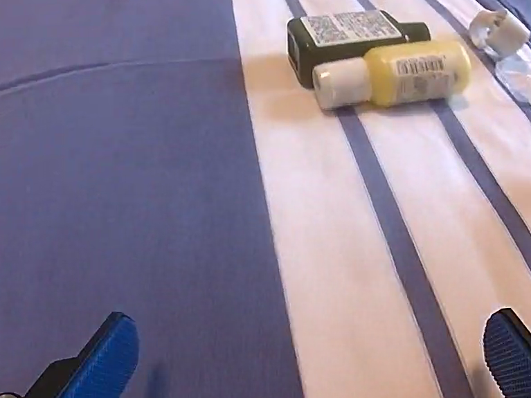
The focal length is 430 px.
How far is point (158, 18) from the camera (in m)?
0.283
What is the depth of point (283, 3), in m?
0.299
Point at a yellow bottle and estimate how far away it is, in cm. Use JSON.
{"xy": [434, 69], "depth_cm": 20.1}
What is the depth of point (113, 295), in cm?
14.1
